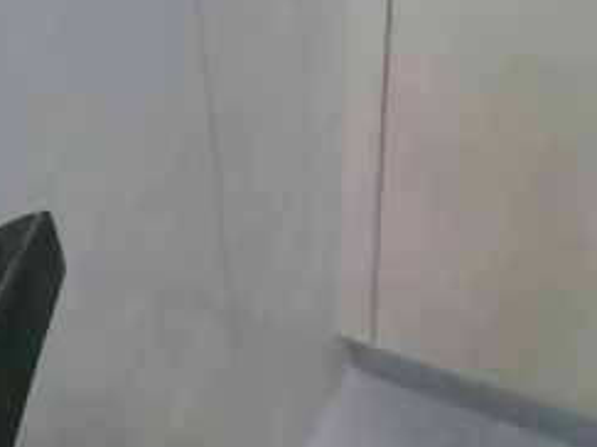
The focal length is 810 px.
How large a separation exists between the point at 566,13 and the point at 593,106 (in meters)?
0.07

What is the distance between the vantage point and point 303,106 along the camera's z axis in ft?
2.02

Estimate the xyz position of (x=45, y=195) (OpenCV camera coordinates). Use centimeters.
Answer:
(-11.6, -1.3, 36.6)

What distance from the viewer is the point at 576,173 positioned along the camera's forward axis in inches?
24.92

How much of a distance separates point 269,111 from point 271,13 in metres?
0.07

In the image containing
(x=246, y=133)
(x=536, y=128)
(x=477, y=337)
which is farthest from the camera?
(x=477, y=337)

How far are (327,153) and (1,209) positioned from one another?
373 mm

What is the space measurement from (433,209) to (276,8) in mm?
257

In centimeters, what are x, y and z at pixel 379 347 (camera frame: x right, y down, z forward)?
(8.5, 13.2, 84.4)

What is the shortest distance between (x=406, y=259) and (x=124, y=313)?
36.1 cm

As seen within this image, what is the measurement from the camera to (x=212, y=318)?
22.39 inches

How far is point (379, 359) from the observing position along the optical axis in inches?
35.73

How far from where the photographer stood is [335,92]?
662 millimetres

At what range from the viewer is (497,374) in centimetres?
79.4

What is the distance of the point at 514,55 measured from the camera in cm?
59.9

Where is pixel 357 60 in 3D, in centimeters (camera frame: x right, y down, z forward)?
(4.7, -13.3, 66.0)

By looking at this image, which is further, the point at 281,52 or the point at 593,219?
the point at 593,219

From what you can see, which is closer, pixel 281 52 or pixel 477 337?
pixel 281 52

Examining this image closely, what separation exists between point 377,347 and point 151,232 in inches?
17.16

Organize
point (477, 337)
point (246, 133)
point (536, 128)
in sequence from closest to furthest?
1. point (246, 133)
2. point (536, 128)
3. point (477, 337)

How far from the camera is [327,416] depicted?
0.87m

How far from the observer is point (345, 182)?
734mm

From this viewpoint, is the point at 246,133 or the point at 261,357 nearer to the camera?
the point at 246,133
